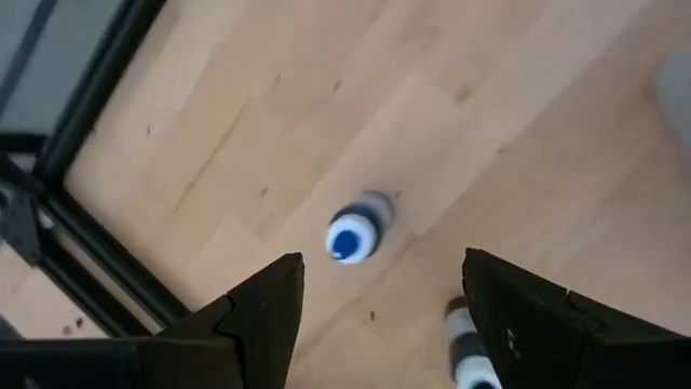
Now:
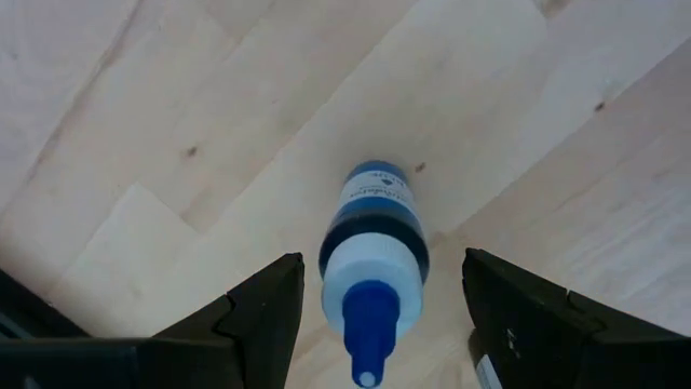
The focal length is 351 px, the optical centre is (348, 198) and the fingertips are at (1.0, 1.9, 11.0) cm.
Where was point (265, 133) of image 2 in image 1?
[306, 177]
